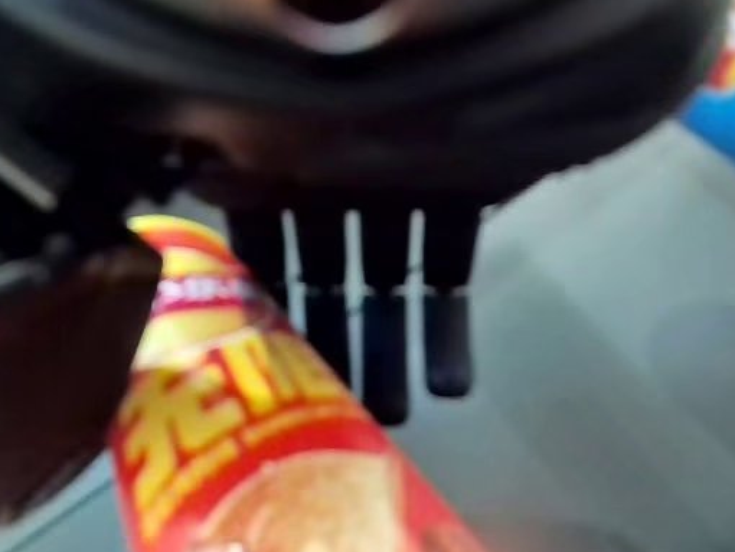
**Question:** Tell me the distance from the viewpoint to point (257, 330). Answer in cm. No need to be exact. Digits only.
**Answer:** 9

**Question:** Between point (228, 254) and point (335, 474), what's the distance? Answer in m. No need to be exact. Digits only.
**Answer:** 0.06

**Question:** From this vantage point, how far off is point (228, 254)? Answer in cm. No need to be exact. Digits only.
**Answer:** 11

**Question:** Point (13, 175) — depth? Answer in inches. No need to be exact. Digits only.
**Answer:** 2

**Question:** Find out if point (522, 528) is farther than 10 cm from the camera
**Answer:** yes

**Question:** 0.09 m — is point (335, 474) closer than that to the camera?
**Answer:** yes

